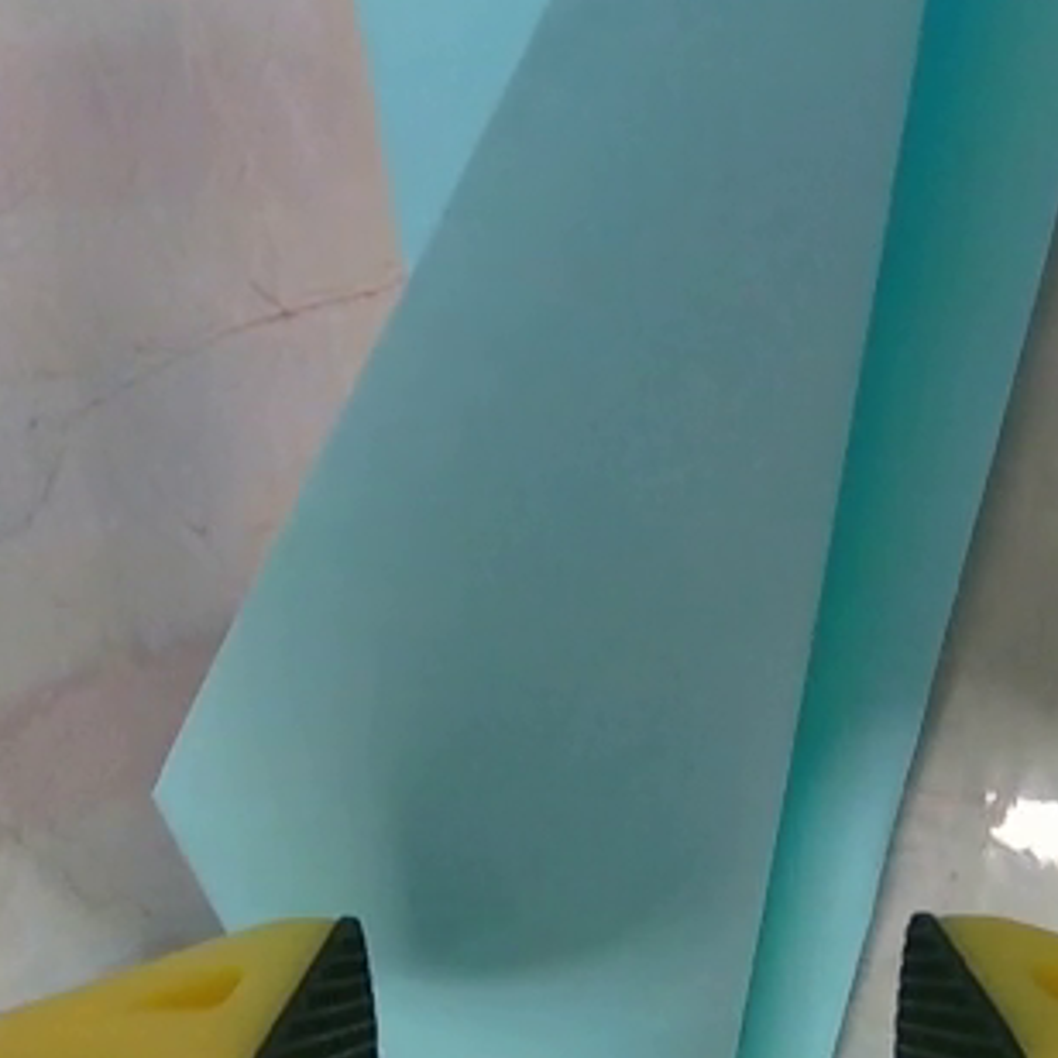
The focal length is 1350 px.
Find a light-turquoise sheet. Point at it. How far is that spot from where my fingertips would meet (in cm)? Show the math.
Where the fingertips would meet: at (633, 984), depth ≈ 9.3 cm
Light-turquoise sheet: at (609, 582), depth ≈ 9.5 cm
Forward = object depth - fingertip depth = 9.5 - 9.3 = 0.2 cm
Right of the fingertips ≈ -0.2 cm
Down from the fingertips ≈ -2.8 cm
Distance = sqrt(forward^2 + right^2 + down^2) = sqrt(0.2^2 + (-0.2)^2 + (-2.8)^2) = 2.8 cm
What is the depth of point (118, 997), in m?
0.08
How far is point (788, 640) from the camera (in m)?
0.10
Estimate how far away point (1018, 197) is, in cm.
9.2
